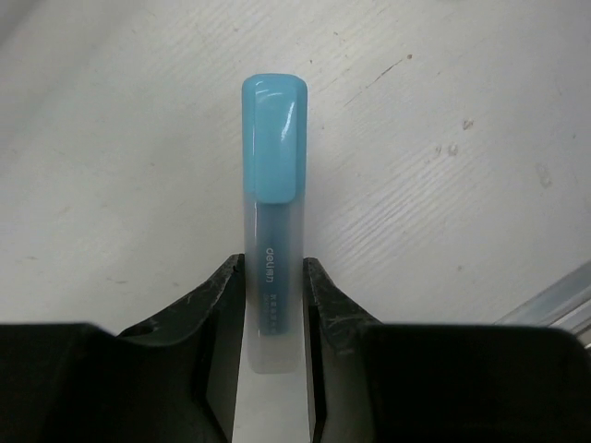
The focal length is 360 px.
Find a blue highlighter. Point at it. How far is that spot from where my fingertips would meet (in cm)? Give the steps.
Where the fingertips would meet: pixel (275, 265), depth ≈ 14.9 cm
Blue highlighter: pixel (273, 97), depth ≈ 12.3 cm
Forward = object depth - fingertip depth = 12.3 - 14.9 = -2.6 cm
Right of the fingertips ≈ 0.0 cm
Down from the fingertips ≈ -6.0 cm
Distance = sqrt(forward^2 + right^2 + down^2) = sqrt((-2.6)^2 + 0.0^2 + (-6.0)^2) = 6.5 cm
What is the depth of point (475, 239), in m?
0.20
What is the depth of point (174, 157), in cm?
20.6
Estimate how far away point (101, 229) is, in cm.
21.5
